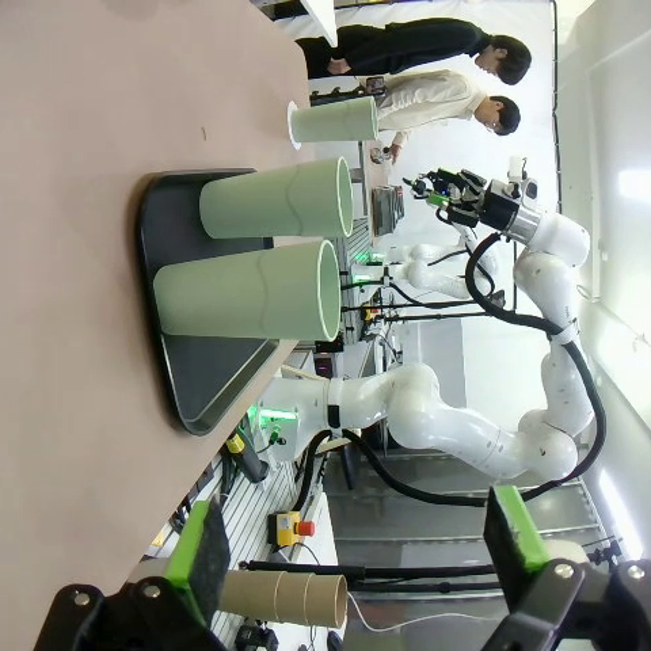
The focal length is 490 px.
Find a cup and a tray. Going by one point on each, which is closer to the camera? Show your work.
Cup: pixel (280, 292), depth ~ 37.8 cm
Tray: pixel (208, 372), depth ~ 51.5 cm
Comparison: 37.8 < 51.5
Closer to the camera: cup
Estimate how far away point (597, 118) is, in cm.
344.6
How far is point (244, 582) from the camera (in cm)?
66.4
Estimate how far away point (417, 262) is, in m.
2.761
